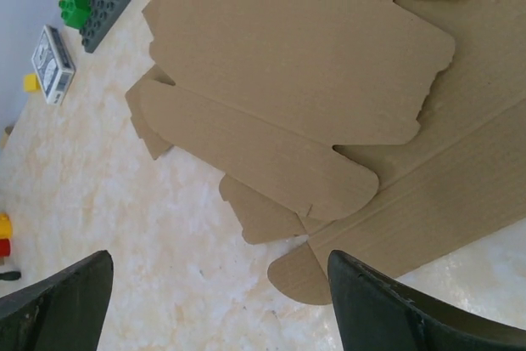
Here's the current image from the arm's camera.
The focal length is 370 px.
Looking through the camera, the box @ [53, 65] is about 48.7 cm away.
The cardboard @ [283, 165] is roughly 5.0 cm across.
From where the picture was taken, the cardboard @ [283, 165] is about 26.3 cm away.
